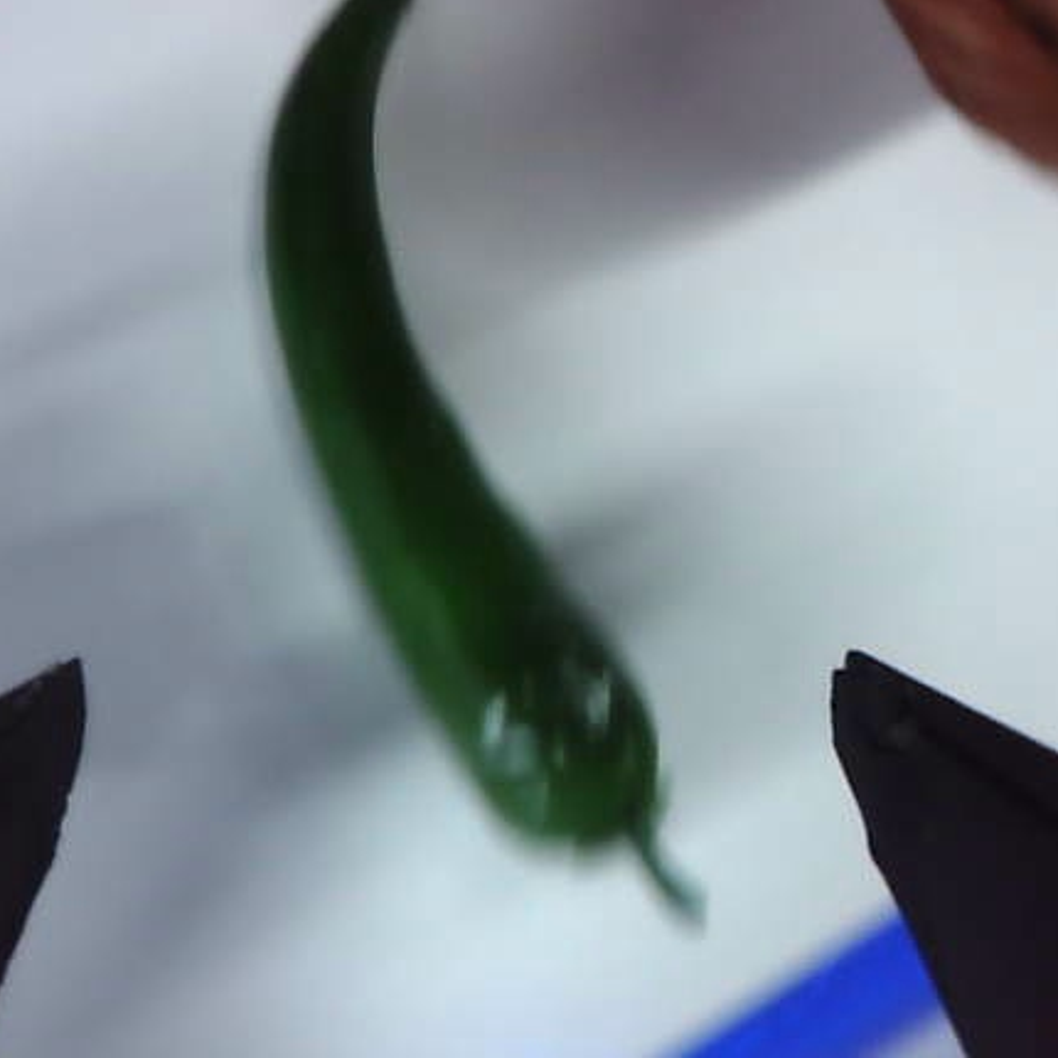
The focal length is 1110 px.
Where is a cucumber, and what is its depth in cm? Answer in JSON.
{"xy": [409, 456], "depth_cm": 17.1}
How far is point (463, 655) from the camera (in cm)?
16.2
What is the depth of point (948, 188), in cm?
23.3
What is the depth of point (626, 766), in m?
0.164
